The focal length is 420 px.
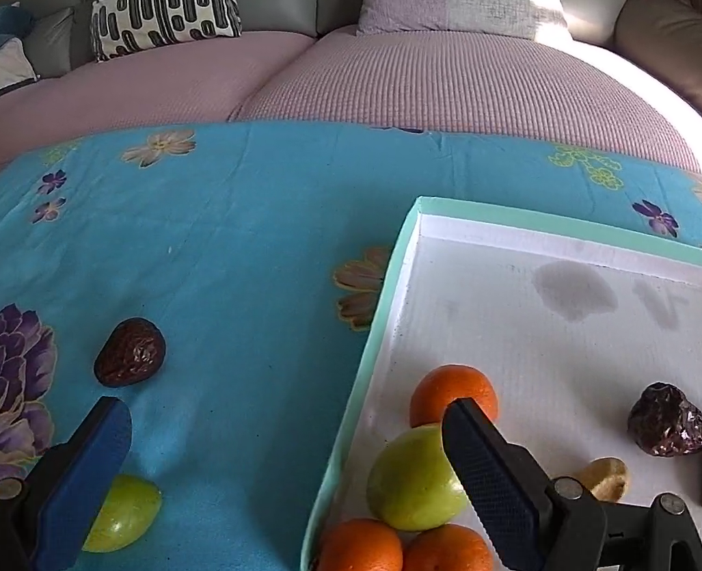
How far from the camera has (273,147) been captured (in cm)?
38.1

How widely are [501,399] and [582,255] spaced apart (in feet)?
0.414

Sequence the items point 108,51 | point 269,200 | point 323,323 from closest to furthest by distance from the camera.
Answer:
1. point 323,323
2. point 269,200
3. point 108,51

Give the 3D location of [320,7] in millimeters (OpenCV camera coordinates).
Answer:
(-46, -660, 840)

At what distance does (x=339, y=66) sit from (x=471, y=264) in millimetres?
419

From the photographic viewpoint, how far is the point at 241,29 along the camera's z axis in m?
0.775

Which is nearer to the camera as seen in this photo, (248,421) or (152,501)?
(152,501)

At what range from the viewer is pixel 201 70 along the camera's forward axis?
0.617 metres

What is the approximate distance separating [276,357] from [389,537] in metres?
0.120

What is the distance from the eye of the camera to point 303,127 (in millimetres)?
407

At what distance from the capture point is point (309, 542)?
5.25 inches

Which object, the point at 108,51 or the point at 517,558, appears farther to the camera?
the point at 108,51

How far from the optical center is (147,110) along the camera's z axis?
20.76 inches

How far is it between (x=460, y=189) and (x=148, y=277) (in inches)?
9.73

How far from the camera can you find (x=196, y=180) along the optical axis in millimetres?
355

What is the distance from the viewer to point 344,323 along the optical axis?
0.791 feet

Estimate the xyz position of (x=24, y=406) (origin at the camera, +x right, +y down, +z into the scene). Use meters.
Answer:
(-0.201, 0.078, 0.195)

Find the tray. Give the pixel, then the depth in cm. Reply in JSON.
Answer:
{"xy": [355, 399], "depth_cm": 17.7}
